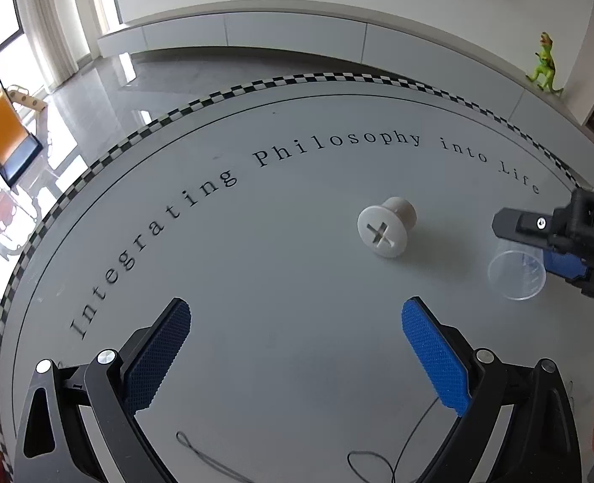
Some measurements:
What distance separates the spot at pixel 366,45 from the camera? 788 mm or so.
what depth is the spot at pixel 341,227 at I'd say 171 mm.
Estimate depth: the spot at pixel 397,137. The spot at pixel 397,137 sits about 221 mm away.
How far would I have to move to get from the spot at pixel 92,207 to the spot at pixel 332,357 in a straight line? I get 224 mm.
